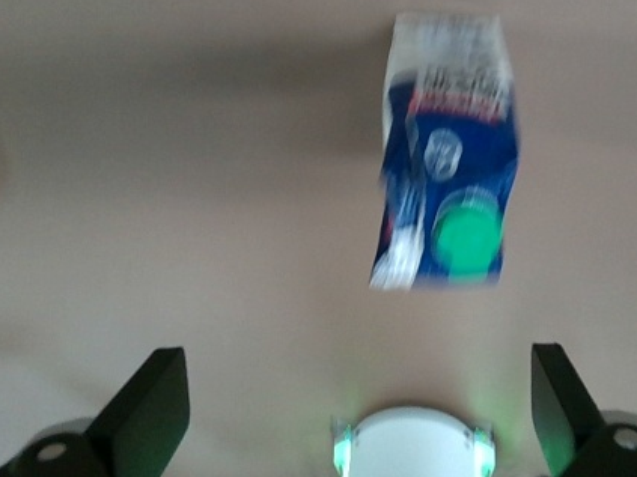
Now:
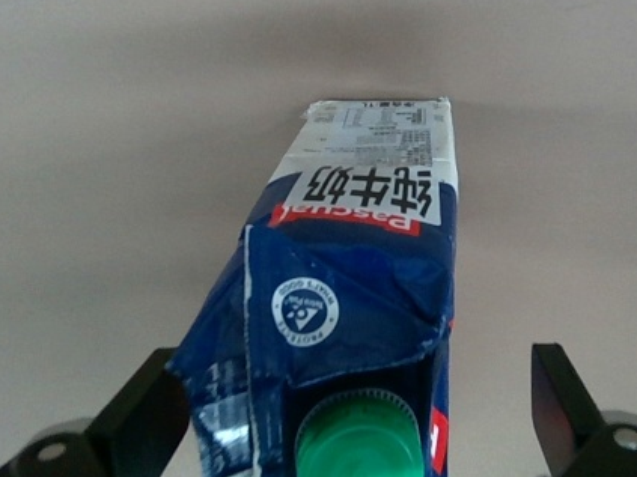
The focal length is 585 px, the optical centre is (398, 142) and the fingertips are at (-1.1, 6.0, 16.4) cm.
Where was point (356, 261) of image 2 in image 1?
[466, 130]
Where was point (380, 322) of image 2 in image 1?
[481, 165]
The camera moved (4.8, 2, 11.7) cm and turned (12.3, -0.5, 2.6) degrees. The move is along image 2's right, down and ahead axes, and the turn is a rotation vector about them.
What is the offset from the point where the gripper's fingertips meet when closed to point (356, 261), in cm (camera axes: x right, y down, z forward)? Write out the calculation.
Match in image 1: (466, 130)
Lens distortion: small
Without the rotation = (466, 130) rotated by (-12.3, 0.5, -2.6) degrees = (475, 254)
Disparity in x = 475 - 356 = 119 px
Pixels from centre = 475 - 398 = 77 px
Depth = (focal length * move right - pixels from centre * move ahead) / disparity = (585 * 4.8 - 77 * 11.7) / 119 = (2808 - 900.9) / 119 = 1907.1 / 119 = 16.0 cm
Right of the camera = (x - centre x) * depth / focal length = (356 - 398) * 16.0 / 585 = -1.1 cm
Down from the camera = (y - centre y) * depth / focal length = (261 - 142) * 16.0 / 585 = 3.3 cm
Offset = (right, down, depth) - fingertips = (-1.1, 3.3, 16.0) - (-1.1, 6.0, 16.4) = (0.0, -2.7, -0.4) cm
Between the fingers? no
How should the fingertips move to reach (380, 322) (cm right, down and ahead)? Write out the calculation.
Match in image 1: (481, 165)
Lens distortion: small
Without the rotation = (481, 165) rotated by (-12.3, 0.5, -2.6) degrees = (493, 290)
Disparity in x = 493 - 380 = 113 px
Pixels from centre = 493 - 398 = 95 px
Depth = (focal length * move right - pixels from centre * move ahead) / disparity = (585 * 4.8 - 95 * 11.7) / 113 = (2808 - 1111.5) / 113 = 1696.5 / 113 = 15.0 cm
Right of the camera = (x - centre x) * depth / focal length = (380 - 398) * 15.0 / 585 = -0.5 cm
Down from the camera = (y - centre y) * depth / focal length = (322 - 142) * 15.0 / 585 = 4.6 cm
Offset = (right, down, depth) - fingertips = (-0.5, 4.6, 15.0) - (-1.1, 6.0, 16.4) = (0.6, -1.4, -1.4) cm
Between the fingers? maybe
